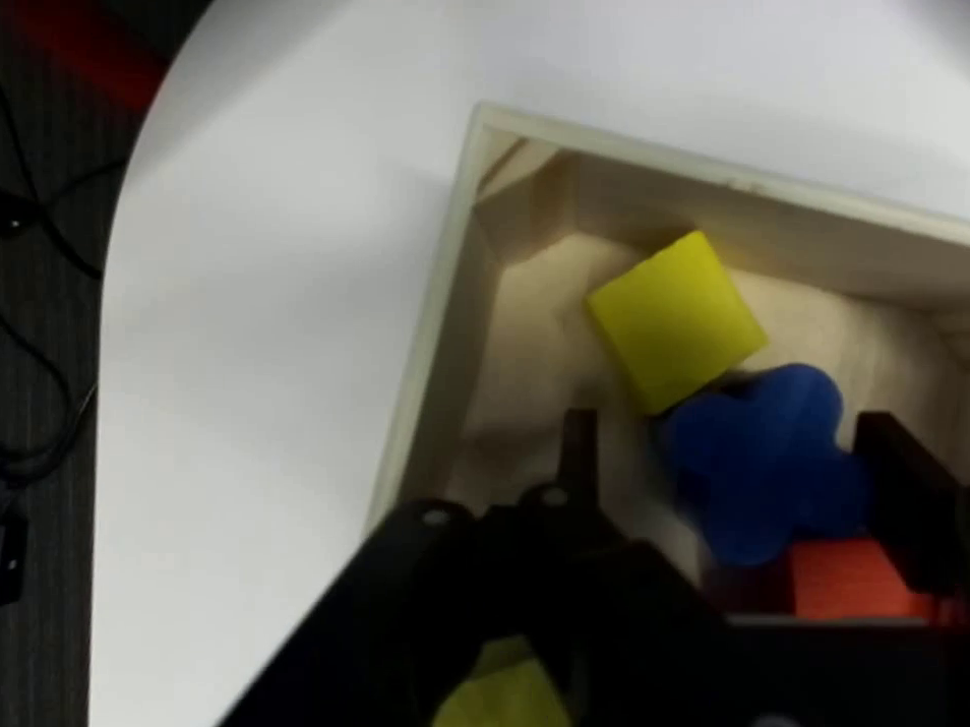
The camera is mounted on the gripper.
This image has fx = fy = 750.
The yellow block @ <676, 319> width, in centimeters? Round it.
3 cm
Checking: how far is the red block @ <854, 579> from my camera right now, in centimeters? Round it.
15 cm
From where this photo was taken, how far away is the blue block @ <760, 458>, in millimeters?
153 mm
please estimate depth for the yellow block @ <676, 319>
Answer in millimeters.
160 mm
